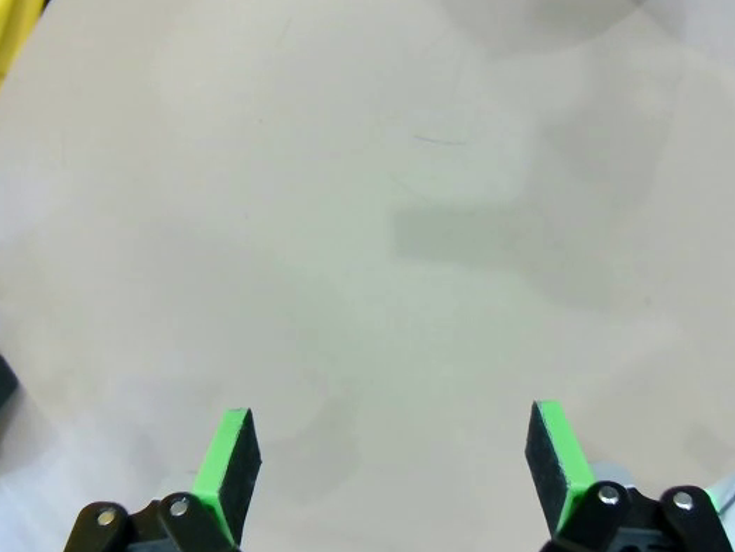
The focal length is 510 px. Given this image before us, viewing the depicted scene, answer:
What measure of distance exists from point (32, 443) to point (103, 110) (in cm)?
38.4

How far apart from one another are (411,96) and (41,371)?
0.42 meters

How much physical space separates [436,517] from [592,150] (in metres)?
0.27

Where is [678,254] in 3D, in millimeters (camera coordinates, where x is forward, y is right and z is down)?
(249, 174, -11)

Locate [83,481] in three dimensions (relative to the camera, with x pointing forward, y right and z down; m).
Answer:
(0.451, -0.302, 0.216)

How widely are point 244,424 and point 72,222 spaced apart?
31.9cm

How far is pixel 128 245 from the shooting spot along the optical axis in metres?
0.35

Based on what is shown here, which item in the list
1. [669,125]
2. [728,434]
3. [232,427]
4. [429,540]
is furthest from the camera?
[429,540]

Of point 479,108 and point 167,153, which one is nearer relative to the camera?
point 479,108

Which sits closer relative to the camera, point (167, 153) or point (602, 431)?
point (602, 431)

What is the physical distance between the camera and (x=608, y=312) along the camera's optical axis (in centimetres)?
26.9

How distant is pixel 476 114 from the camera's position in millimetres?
261

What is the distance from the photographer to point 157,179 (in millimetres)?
325

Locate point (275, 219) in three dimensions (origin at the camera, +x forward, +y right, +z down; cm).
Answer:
(30.9, -5.7, -3.4)

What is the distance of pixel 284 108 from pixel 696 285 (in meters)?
0.26

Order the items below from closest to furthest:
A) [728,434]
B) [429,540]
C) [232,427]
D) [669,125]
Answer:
1. [232,427]
2. [669,125]
3. [728,434]
4. [429,540]

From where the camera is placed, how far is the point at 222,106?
299mm

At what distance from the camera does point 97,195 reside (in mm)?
344

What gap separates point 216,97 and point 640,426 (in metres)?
0.34

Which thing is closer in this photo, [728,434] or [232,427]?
[232,427]

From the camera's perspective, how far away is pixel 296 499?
369 millimetres

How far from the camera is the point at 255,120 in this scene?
29.5cm

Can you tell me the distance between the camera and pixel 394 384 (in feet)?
1.04
